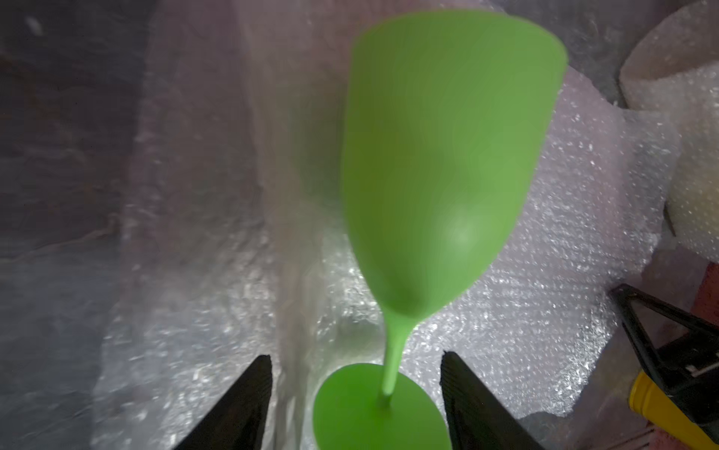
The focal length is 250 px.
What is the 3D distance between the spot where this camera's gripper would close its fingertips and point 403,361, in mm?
121

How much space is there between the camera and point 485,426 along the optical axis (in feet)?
0.210

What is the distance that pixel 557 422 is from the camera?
340 millimetres

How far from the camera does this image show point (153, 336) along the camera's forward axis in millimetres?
130

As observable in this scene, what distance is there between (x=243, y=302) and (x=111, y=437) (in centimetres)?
8.9

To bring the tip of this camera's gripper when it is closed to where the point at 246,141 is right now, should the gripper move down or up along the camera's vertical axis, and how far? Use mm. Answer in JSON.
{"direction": "up", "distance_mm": 89}

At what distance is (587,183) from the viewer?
0.809ft

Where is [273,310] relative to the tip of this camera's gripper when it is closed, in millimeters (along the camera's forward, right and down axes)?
(57, -51, -1)

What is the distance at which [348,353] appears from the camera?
17.9 centimetres

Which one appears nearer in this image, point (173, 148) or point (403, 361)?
point (173, 148)

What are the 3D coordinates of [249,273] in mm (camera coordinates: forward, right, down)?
(143, -61, 27)

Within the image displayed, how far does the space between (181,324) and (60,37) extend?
0.412 ft

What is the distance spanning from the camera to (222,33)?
0.117 metres

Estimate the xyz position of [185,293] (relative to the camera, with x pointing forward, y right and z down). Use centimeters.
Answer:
(13.2, -9.0, 3.5)

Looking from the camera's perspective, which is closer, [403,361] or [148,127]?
[148,127]

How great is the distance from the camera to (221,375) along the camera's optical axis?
148 mm

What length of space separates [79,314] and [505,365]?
1.021 ft

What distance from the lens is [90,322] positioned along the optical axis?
0.119 metres

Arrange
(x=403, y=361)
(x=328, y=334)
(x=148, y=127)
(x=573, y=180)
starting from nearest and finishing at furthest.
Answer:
1. (x=148, y=127)
2. (x=328, y=334)
3. (x=403, y=361)
4. (x=573, y=180)

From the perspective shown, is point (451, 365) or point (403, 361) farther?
point (403, 361)

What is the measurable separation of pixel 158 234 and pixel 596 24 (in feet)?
1.189

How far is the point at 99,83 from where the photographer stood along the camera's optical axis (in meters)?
0.105

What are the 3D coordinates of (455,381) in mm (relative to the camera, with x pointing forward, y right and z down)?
(82, 32, 48)

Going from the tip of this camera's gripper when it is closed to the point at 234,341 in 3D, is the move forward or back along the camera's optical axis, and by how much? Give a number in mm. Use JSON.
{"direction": "forward", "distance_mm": 52}

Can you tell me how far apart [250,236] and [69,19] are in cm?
10.6

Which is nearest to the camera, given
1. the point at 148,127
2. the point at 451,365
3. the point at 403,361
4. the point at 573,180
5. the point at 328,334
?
the point at 451,365

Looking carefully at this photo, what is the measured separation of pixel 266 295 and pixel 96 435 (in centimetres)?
10.3
